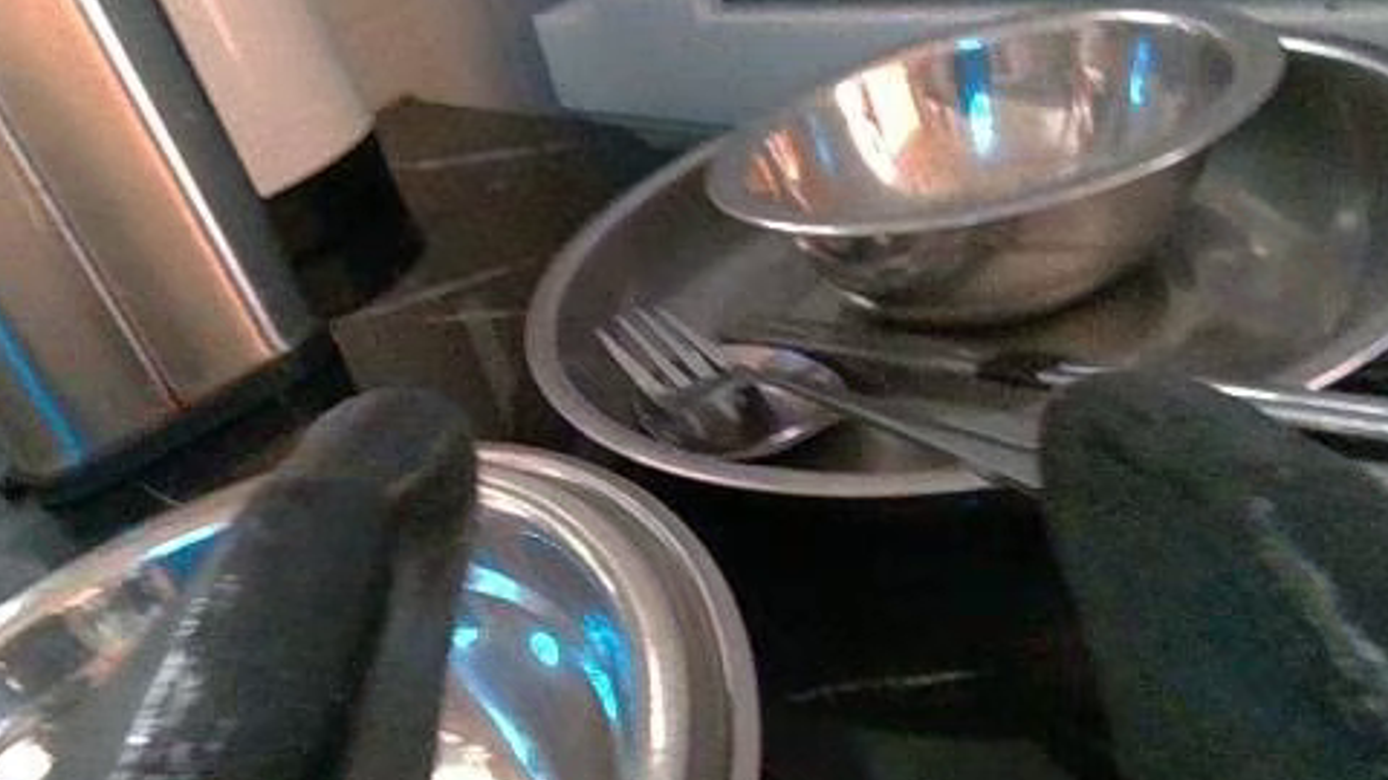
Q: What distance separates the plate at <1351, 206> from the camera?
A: 22.3 centimeters
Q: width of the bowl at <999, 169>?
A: 9.5 centimeters
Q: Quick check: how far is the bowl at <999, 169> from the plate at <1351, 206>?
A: 7.7 centimeters
